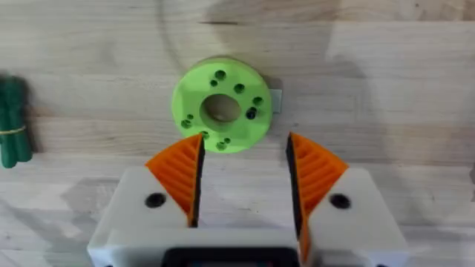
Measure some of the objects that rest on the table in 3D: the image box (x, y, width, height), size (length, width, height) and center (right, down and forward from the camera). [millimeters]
1. green round disc: [172, 58, 100, 95]; [85, 84, 27]; [-12, -25, 242] mm

